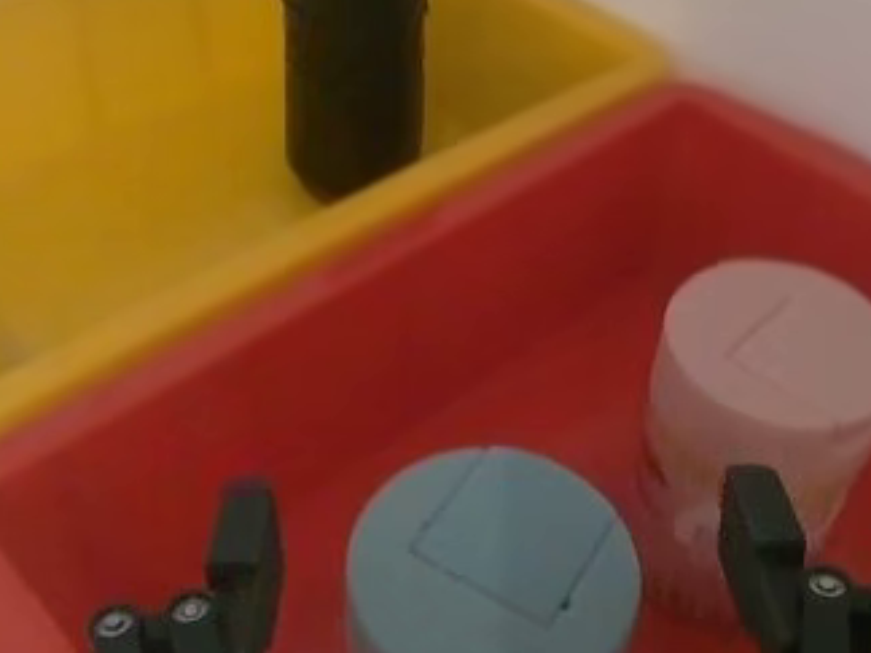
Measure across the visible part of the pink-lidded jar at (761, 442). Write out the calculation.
Actual size ≈ 4.5 cm
Opposite edges: (645, 417), (860, 464)
Size in pixels = √((860 - 645)² + (464 - 417)²) = 220 px
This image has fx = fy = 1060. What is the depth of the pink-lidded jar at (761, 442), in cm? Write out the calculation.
Distance from the camera = focal length · actual size / size in pixels = 1060 · 4.5 / 220 = 21.7 cm
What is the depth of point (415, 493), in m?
0.18
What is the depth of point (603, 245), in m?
0.32
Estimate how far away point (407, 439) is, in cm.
29.3
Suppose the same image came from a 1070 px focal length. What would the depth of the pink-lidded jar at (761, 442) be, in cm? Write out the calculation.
Distance from the camera = focal length · actual size / size in pixels = 1070 · 4.5 / 220 = 21.9 cm
